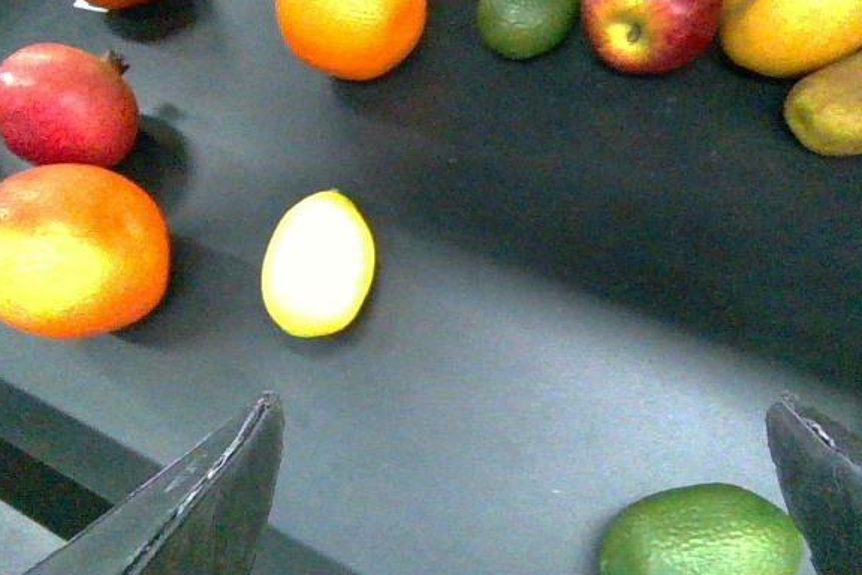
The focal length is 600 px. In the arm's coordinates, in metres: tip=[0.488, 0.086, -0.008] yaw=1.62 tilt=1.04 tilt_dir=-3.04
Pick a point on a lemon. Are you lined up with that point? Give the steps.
Lemon: at (316, 262)
Where the gripper would land if lowered straight down: (520, 544)
Offset right in the image ≈ -0.097 m
Offset up in the image ≈ 0.124 m
Image right, in the arm's axes = (cos(yaw), sin(yaw)) = (cos(1.62), sin(1.62)) = (-0.049, 0.999)
Image up, in the arm's axes = (-sin(yaw), cos(yaw)) = (-0.999, -0.049)
Move = offset right × image right + offset up × image up = -0.097 × (-0.049, 0.999) + 0.124 × (-0.999, -0.049) = (-0.119, -0.103) m
New position = tip + move = (0.488, 0.086) + (-0.119, -0.103) = (0.369, -0.017) m
Length of the move = √((-0.119)² + (-0.103)²) = 0.157 m
Lined up (within 0.02 m)? 0.157 ≥ 0.02, so no
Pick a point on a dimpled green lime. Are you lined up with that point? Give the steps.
Dimpled green lime: at (699, 557)
Where the gripper would land if lowered straight down: (520, 544)
Offset right in the image ≈ 0.068 m
Offset up in the image ≈ -0.009 m
Image right, in the arm's axes = (cos(yaw), sin(yaw)) = (cos(1.62), sin(1.62)) = (-0.049, 0.999)
Image up, in the arm's axes = (-sin(yaw), cos(yaw)) = (-0.999, -0.049)
Move = offset right × image right + offset up × image up = 0.068 × (-0.049, 0.999) + (-0.009) × (-0.999, -0.049) = (0.006, 0.068) m
New position = tip + move = (0.488, 0.086) + (0.006, 0.068) = (0.494, 0.154) m
Length of the move = √(0.006² + 0.068²) = 0.068 m
Lined up (within 0.02 m)? 0.068 ≥ 0.02, so no
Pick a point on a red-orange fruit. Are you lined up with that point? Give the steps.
Red-orange fruit: at (75, 250)
Where the gripper would land if lowered straight down: (520, 544)
Offset right in the image ≈ -0.212 m
Offset up in the image ≈ 0.124 m
Image right, in the arm's axes = (cos(yaw), sin(yaw)) = (cos(1.62), sin(1.62)) = (-0.049, 0.999)
Image up, in the arm's axes = (-sin(yaw), cos(yaw)) = (-0.999, -0.049)
Move = offset right × image right + offset up × image up = -0.212 × (-0.049, 0.999) + 0.124 × (-0.999, -0.049) = (-0.113, -0.218) m
New position = tip + move = (0.488, 0.086) + (-0.113, -0.218) = (0.375, -0.132) m
Length of the move = √((-0.113)² + (-0.218)²) = 0.246 m
Lined up (within 0.02 m)? 0.246 ≥ 0.02, so no
